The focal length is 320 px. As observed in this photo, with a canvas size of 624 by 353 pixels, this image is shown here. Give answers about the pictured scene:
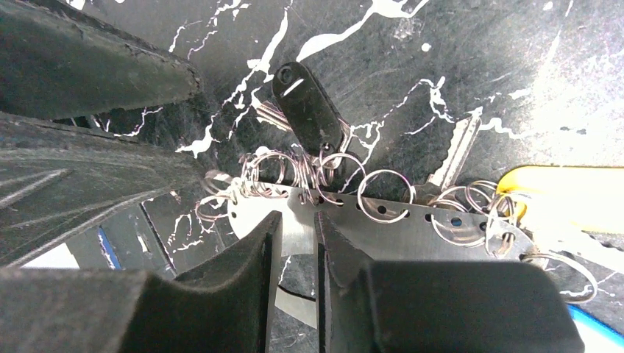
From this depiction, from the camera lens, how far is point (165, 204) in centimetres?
21.7

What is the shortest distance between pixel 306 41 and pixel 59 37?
3.59 inches

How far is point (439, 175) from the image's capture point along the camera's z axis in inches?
5.12

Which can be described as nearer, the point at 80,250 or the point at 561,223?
the point at 561,223

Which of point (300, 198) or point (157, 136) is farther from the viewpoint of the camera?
point (157, 136)

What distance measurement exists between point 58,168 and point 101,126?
0.181 metres

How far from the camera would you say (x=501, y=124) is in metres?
0.117

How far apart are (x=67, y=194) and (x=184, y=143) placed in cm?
10.7

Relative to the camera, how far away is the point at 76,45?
0.318ft

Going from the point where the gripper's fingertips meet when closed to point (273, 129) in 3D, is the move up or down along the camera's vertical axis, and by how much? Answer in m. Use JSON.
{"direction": "up", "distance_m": 0.044}

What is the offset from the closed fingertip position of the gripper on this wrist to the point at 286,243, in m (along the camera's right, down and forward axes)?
(-0.006, 0.017, 0.026)

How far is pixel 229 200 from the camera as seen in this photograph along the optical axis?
0.188 metres

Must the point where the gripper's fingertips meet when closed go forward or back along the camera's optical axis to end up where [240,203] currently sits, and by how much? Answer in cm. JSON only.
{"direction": "forward", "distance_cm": 3.5}

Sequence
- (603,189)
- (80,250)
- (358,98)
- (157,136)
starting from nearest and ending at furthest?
1. (603,189)
2. (358,98)
3. (157,136)
4. (80,250)

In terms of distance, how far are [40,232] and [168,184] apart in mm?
42

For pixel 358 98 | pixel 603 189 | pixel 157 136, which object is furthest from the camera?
pixel 157 136

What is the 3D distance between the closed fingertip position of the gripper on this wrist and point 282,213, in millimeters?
23

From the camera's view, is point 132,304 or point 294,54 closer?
point 132,304

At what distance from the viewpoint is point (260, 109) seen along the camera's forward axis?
164 millimetres

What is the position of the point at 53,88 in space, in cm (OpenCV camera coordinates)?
(-9.0, -3.2, 11.0)

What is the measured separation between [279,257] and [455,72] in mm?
121

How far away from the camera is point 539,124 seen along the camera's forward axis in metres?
0.112

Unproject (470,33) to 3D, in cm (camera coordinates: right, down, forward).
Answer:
(5.8, -5.4, 11.6)

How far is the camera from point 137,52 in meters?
0.104

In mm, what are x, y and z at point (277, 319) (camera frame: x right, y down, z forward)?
(-21, 84, 191)

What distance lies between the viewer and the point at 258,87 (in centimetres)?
16.2
